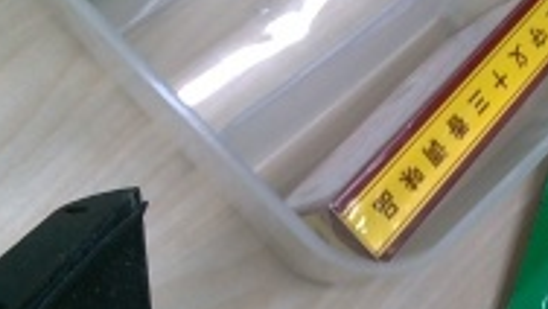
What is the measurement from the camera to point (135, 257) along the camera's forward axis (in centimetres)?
9.6

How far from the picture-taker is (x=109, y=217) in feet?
0.30

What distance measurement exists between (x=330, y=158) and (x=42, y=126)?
0.11 meters

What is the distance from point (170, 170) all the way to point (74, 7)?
0.09 meters

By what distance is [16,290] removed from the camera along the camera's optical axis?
0.07 metres

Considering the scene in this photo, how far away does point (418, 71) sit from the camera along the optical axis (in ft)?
0.78

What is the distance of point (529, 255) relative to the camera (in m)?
0.23

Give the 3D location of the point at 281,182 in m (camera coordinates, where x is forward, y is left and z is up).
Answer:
(0.247, -0.003, -0.011)

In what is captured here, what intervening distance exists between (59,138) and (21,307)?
0.626 ft

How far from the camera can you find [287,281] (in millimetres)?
236

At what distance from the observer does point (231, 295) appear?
0.23 m

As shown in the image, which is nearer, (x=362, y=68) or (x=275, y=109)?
(x=275, y=109)

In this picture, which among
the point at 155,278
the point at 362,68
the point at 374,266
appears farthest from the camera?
the point at 362,68

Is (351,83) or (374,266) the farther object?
(351,83)

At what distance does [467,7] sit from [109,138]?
0.15 meters

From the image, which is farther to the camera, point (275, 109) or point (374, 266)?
point (275, 109)

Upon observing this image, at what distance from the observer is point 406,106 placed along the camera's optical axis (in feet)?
0.65

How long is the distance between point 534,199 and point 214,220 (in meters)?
0.13

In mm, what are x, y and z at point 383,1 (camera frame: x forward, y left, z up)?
(277, -48, 65)

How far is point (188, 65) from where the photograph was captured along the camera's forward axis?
262mm

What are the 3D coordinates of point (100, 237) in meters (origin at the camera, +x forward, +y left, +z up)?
(0.087, 0.023, -0.011)

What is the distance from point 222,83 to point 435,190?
11.3 centimetres

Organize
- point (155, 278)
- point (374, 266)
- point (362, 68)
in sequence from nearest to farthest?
point (374, 266) → point (155, 278) → point (362, 68)
